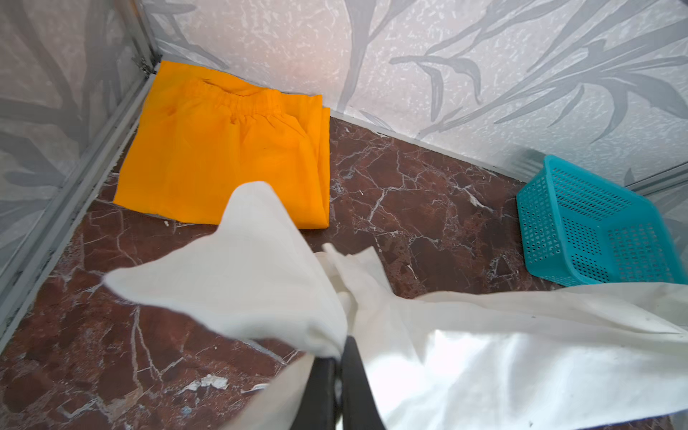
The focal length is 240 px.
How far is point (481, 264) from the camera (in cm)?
49.8
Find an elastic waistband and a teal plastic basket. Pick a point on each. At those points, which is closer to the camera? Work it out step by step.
Elastic waistband: pixel (261, 103), depth ≈ 41.6 cm
Teal plastic basket: pixel (593, 230), depth ≈ 63.9 cm
Comparison: 41.6 < 63.9
Answer: elastic waistband
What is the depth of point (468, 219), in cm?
53.2
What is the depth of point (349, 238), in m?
0.434
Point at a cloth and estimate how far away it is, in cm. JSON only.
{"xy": [225, 133], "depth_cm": 38.4}
